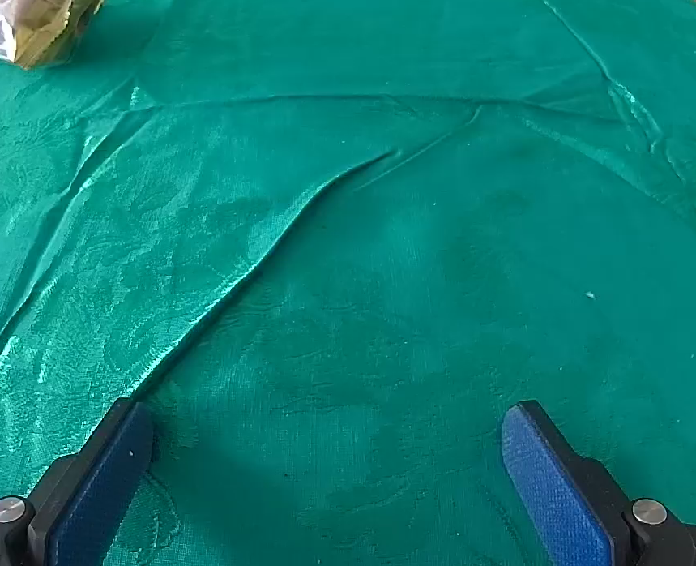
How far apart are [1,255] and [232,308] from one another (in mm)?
90

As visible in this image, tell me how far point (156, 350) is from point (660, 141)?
222 millimetres

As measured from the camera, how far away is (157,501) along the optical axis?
0.10 m

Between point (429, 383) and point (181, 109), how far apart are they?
14.8 centimetres

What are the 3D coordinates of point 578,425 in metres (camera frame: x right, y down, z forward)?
(0.060, 0.037, 0.116)

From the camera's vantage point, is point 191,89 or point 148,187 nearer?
point 148,187

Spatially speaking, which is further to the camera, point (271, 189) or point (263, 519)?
point (271, 189)

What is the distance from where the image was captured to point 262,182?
0.16m

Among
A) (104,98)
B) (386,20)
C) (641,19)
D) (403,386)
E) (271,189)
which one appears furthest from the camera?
(641,19)

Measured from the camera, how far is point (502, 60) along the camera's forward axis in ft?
0.73

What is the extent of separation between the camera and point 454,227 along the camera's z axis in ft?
0.50

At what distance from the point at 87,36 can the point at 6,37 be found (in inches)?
2.48

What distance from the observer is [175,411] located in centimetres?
11.6

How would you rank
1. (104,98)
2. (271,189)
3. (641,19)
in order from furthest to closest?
1. (641,19)
2. (104,98)
3. (271,189)

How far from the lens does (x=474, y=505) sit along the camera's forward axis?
0.10 meters

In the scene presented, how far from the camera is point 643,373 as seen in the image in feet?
0.41

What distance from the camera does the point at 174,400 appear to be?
4.63 inches

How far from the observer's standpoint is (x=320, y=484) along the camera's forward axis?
10.7 cm

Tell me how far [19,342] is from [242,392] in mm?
72

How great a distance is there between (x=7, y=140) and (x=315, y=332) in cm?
17.3

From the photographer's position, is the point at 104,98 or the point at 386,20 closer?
the point at 104,98

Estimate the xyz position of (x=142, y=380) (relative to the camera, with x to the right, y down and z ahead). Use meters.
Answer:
(-0.053, 0.026, 0.120)

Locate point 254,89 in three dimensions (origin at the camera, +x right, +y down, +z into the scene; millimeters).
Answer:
(-39, -82, 198)
